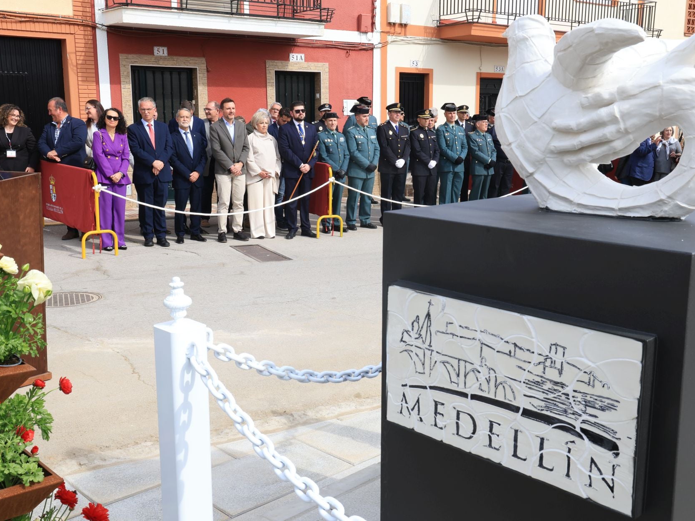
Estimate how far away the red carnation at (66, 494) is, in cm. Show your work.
Edges: (57, 488), (77, 503)
Actual size: about 8.6 cm
Size in the image = sqrt((77 - 57)^2 + (503 - 488)^2) = 25 px
Focal length: about 740 px
Depth = focal length * actual size / size in the image = 740 * 8.6 / 25 = 254.6 cm
